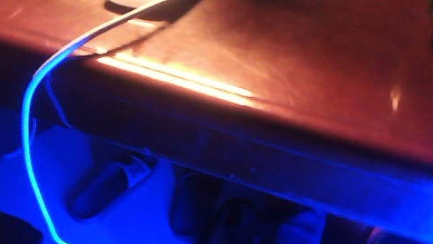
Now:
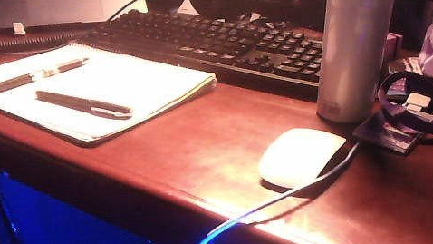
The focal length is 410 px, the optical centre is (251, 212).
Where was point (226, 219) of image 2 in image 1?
[55, 52]
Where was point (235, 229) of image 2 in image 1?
[69, 65]
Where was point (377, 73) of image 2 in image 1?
out of view
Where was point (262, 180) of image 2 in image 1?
[105, 2]
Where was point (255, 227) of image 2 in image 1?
[97, 60]
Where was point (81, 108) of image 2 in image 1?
out of view
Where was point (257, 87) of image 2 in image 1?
out of view
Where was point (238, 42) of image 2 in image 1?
out of view
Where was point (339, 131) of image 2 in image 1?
out of view
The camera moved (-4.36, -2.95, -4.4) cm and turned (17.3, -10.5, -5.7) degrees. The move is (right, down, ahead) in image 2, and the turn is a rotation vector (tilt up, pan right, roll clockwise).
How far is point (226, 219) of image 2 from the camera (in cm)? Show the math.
Match in image 1: (55, 52)
Lens distortion: small
With the camera's turn undone = (55, 52) rotated by (-17.3, 10.5, 5.7) degrees = (160, 176)
Disparity in x = 160 - 226 = -66 px
Pixels from centre = 160 - 251 = -91 px
Depth = (focal length · move right - pixels from centre · move ahead) / disparity = (410 · (-4.36) - (-91) · (-4.4)) / (-66) = (-1787.6 - 400.4) / (-66) = -2188 / (-66) = 33.2 cm
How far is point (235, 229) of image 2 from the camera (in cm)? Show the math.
Match in image 1: (69, 65)
Lens distortion: small
With the camera's turn undone = (69, 65) rotated by (-17.3, 10.5, 5.7) degrees = (169, 187)
Disparity in x = 169 - 235 = -66 px
Pixels from centre = 169 - 251 = -82 px
Depth = (focal length · move right - pixels from centre · move ahead) / disparity = (410 · (-4.36) - (-82) · (-4.4)) / (-66) = (-1787.6 - 360.8) / (-66) = -2148.4 / (-66) = 32.6 cm
